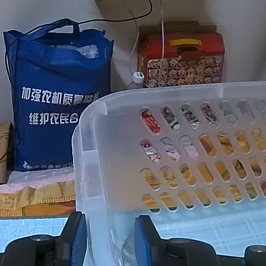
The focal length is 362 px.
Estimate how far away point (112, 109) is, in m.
0.27
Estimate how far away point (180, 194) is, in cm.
31.0
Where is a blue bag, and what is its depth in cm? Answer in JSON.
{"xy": [57, 94], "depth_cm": 85.6}
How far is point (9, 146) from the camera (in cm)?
96.8
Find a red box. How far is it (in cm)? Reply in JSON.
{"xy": [184, 62], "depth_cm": 103.1}
